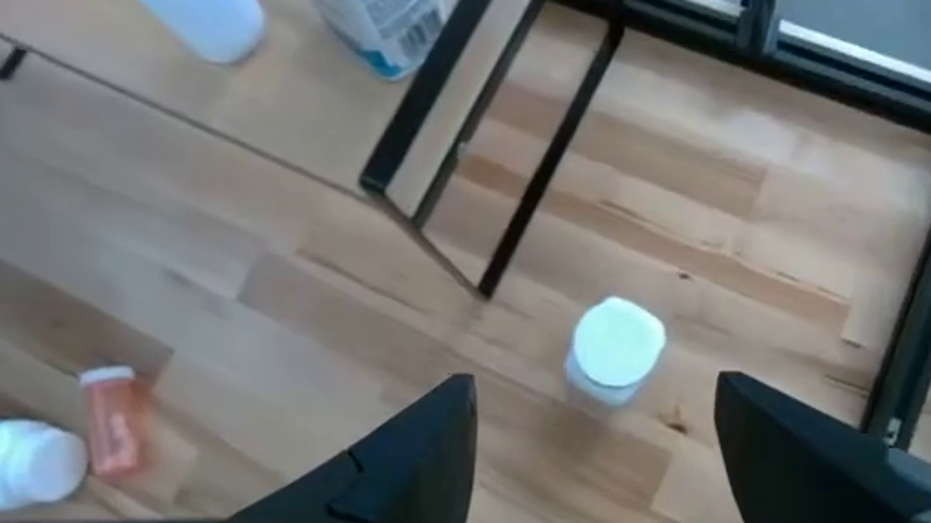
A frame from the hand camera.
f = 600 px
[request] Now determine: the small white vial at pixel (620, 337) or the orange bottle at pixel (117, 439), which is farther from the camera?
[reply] orange bottle
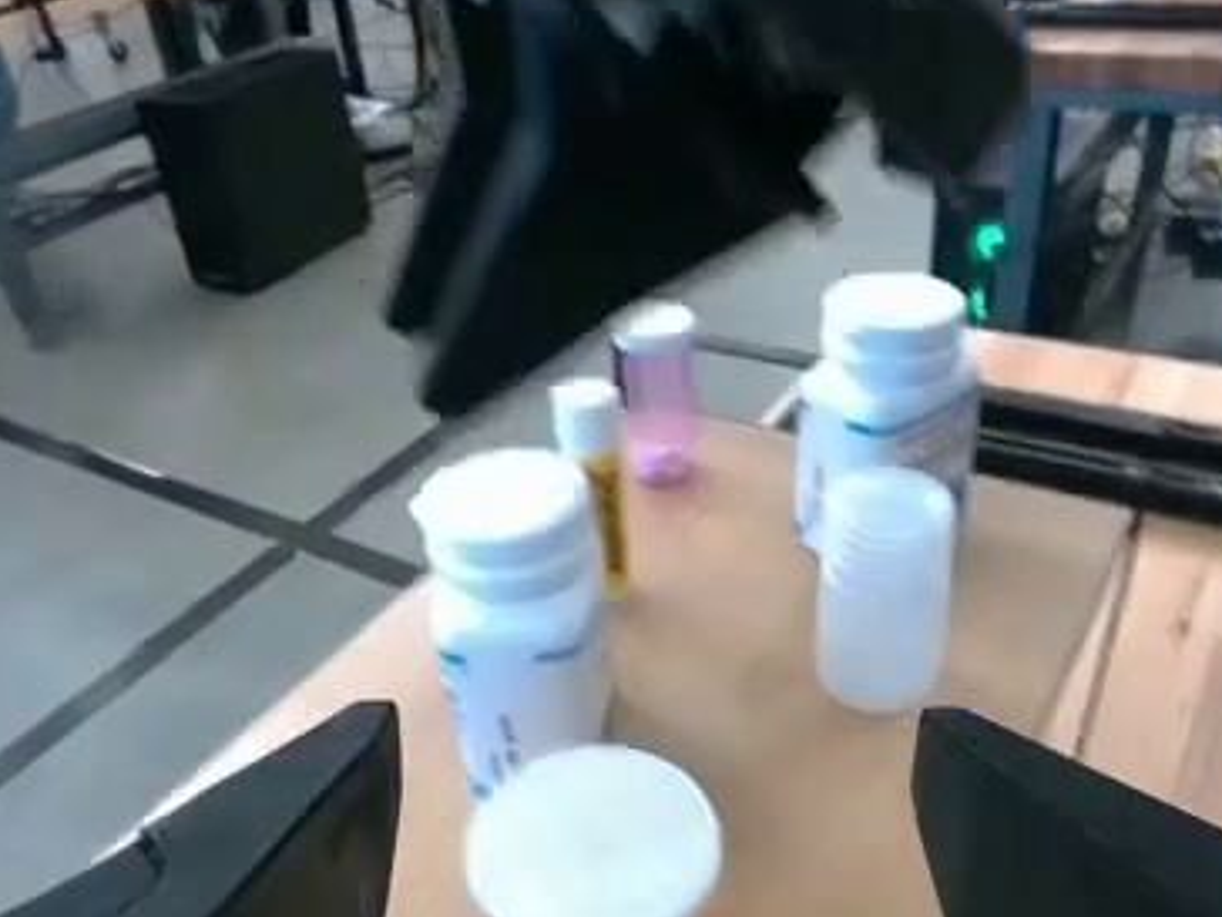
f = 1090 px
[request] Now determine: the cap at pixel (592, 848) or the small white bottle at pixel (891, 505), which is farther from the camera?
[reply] small white bottle
